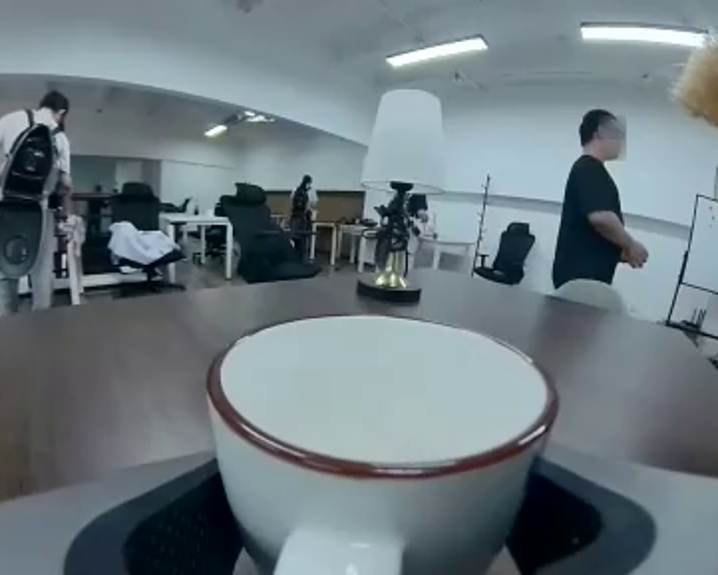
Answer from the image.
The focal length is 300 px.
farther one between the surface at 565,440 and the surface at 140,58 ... the surface at 140,58
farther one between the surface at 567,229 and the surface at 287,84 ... the surface at 287,84
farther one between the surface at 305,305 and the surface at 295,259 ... the surface at 295,259
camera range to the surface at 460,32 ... 2.91 m
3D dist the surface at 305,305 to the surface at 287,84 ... 4.23 m
